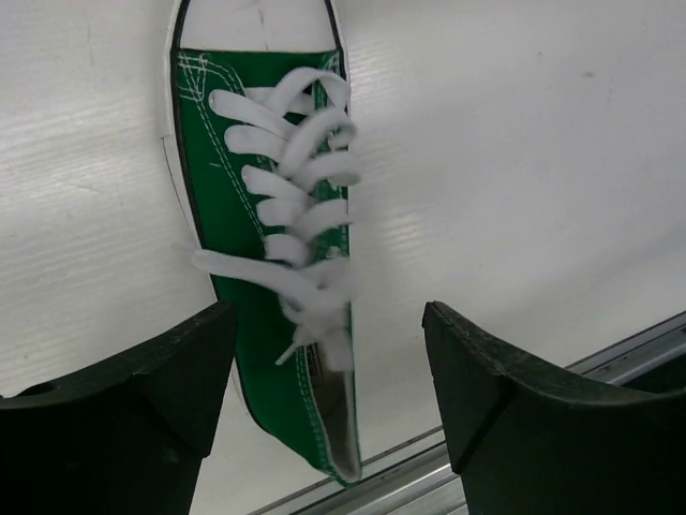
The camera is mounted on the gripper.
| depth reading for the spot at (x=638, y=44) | 293 millimetres. |
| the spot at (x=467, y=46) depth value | 253 millimetres. |
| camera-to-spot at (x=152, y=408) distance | 87 millimetres. |
